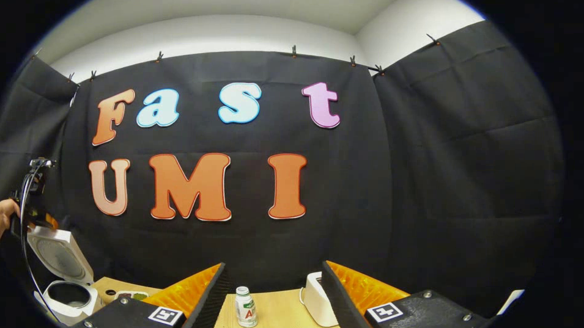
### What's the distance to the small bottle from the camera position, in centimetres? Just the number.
42.1

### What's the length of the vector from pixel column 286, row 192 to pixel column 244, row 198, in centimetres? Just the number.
18.9

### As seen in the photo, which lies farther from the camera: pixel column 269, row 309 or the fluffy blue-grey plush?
Fluffy blue-grey plush not found

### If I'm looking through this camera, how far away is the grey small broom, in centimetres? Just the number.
Grey small broom not visible

